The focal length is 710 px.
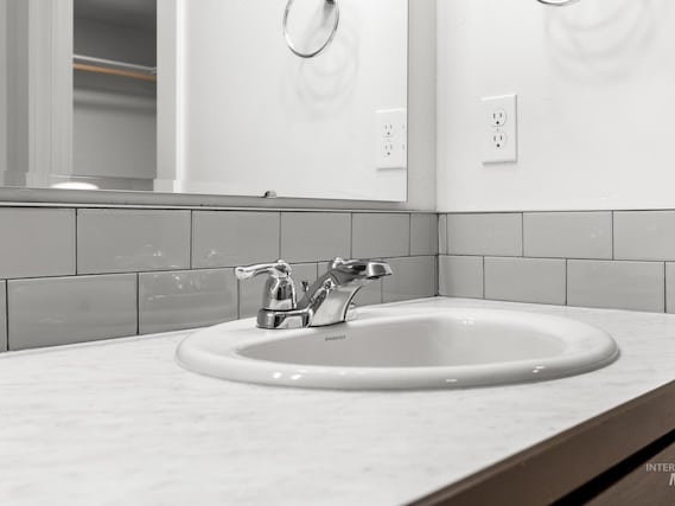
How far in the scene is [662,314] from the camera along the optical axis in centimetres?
120

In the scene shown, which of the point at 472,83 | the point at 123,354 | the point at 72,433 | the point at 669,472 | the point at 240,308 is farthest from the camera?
the point at 472,83

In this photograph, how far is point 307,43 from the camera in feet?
4.14

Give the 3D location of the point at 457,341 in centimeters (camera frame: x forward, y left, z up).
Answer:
(113, -19, -14)

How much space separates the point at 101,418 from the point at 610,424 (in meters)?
0.41

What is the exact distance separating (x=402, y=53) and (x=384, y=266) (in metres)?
0.67

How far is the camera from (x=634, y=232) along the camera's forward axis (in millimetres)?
1238

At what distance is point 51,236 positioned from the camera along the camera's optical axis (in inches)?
34.4

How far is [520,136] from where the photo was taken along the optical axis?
1.39 m

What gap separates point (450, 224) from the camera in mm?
1501

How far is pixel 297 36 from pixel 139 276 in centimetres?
53

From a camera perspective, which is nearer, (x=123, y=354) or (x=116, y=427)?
(x=116, y=427)

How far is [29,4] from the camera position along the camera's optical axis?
87 cm

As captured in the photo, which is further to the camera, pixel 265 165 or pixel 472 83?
pixel 472 83

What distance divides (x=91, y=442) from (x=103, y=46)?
2.04ft

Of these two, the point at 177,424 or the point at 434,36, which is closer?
the point at 177,424

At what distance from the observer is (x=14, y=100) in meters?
0.85

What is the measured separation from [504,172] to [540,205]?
0.10m

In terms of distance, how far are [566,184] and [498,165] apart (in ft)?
0.49

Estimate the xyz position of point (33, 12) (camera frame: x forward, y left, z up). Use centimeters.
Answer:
(88, 37, 30)

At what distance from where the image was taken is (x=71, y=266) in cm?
90

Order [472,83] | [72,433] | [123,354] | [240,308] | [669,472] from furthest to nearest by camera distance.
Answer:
1. [472,83]
2. [240,308]
3. [123,354]
4. [669,472]
5. [72,433]

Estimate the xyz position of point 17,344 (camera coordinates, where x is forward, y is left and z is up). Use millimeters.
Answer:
(852, 381, -109)
